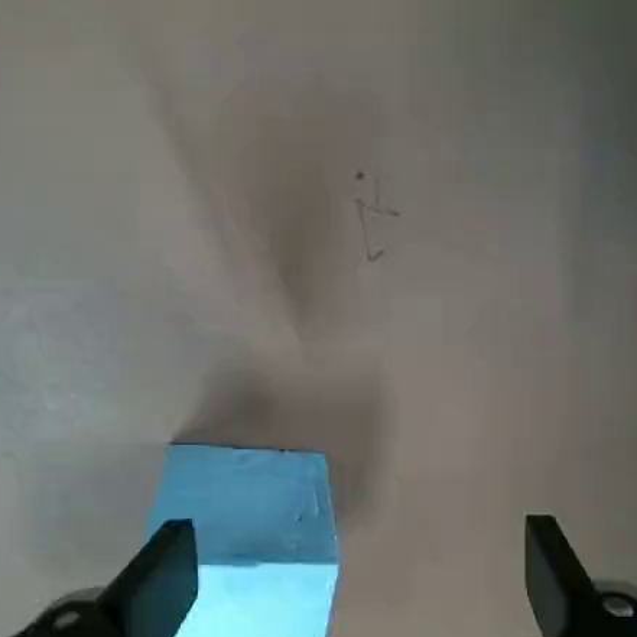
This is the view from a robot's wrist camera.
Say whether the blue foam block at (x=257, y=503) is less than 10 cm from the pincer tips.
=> yes
